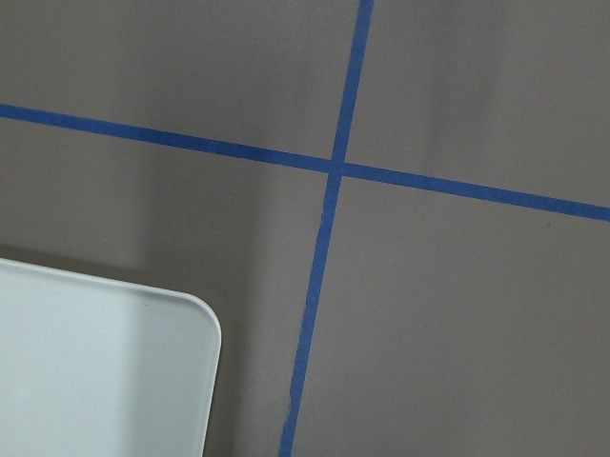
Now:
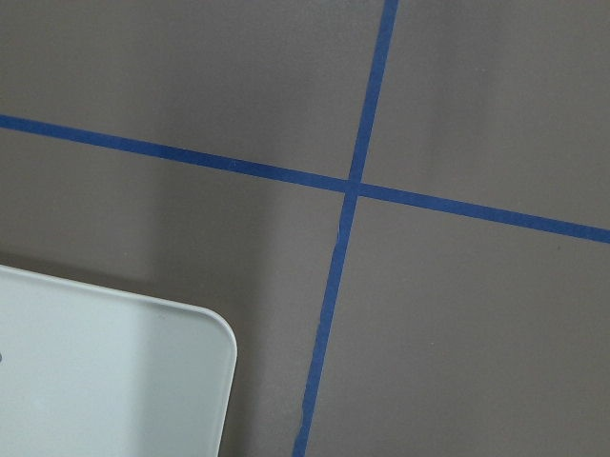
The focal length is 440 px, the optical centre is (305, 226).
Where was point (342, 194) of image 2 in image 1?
[326, 174]
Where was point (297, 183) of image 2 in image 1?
[280, 164]
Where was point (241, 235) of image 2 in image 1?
[224, 219]
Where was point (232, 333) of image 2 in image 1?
[215, 319]
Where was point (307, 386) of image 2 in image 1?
[294, 371]
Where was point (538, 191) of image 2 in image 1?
[526, 168]
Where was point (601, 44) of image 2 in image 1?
[590, 14]
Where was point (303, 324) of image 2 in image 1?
[289, 308]
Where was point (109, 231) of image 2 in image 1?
[89, 218]
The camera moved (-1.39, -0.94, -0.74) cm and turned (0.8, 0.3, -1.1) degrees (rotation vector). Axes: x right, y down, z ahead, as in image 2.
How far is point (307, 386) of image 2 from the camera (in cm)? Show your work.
Same point in image 1: (294, 371)
Lens distortion: small
With the camera's turn undone = (294, 371) rotated by (-0.8, -0.3, 1.1) degrees = (289, 378)
Parallax in x = 289 − 307 = -18 px
Pixels from centre = 289 − 305 = -16 px
Depth = (focal length × move right − pixels from centre × move ahead) / parallax = (440 × (-1.39) − (-16) × (-0.74)) / (-18) = (-611.6 − 11.84) / (-18) = -623.44 / (-18) = 34.6 cm
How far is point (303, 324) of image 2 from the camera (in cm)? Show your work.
Same point in image 1: (289, 308)
Lens distortion: small
With the camera's turn undone = (289, 308) rotated by (-0.8, -0.3, 1.1) degrees = (285, 314)
Parallax in x = 285 − 303 = -18 px
Pixels from centre = 285 − 305 = -20 px
Depth = (focal length × move right − pixels from centre × move ahead) / parallax = (440 × (-1.39) − (-20) × (-0.74)) / (-18) = (-611.6 − 14.8) / (-18) = -626.4 / (-18) = 34.8 cm
